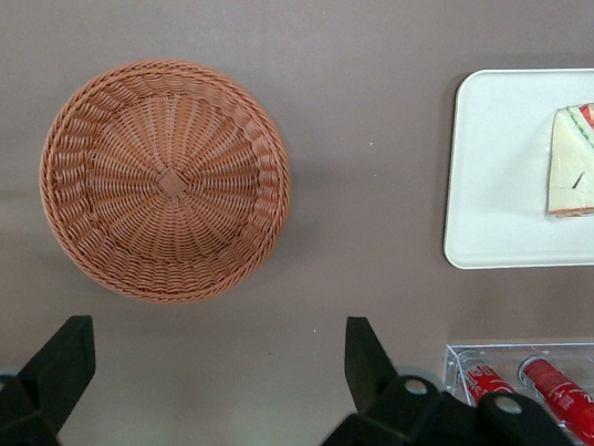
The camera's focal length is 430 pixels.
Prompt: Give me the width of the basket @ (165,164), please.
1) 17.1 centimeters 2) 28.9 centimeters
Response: 2

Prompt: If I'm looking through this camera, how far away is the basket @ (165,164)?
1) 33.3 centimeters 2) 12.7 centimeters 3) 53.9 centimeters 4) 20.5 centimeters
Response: 3

